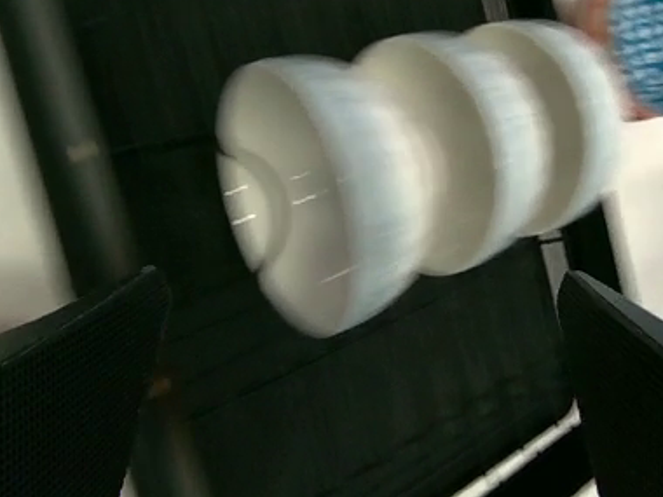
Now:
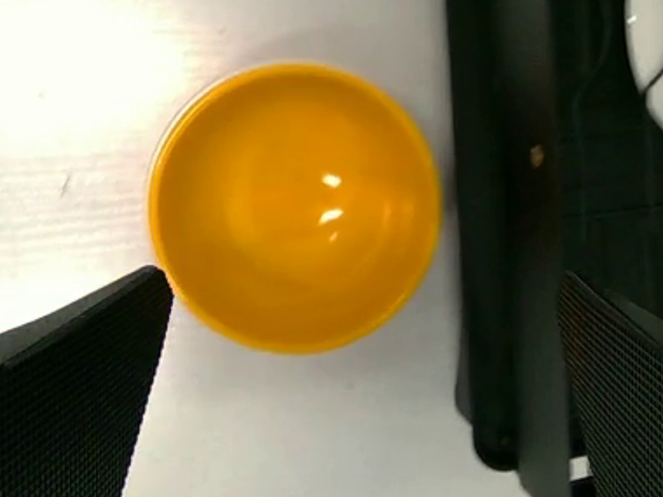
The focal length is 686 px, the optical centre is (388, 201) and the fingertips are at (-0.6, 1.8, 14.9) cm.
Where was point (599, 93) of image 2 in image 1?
[219, 278]
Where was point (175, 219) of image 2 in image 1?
out of view
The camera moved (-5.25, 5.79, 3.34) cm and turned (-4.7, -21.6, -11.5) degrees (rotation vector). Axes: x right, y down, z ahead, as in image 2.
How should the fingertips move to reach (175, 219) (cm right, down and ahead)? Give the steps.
In image 1: out of view, so can't triangulate
Depth by eye ≈ 25.7 cm
Right of the camera = (x - centre x) * depth / focal length = (175 - 388) * 25.7 / 686 = -8.0 cm
Down from the camera = (y - centre y) * depth / focal length = (219 - 201) * 25.7 / 686 = 0.7 cm
Offset = (right, down, depth) - fingertips = (-8.0, 0.7, 25.7) - (-0.6, 1.8, 14.9) = (-7.4, -1.1, 10.8) cm
Would the fingertips close on that exact spot? no
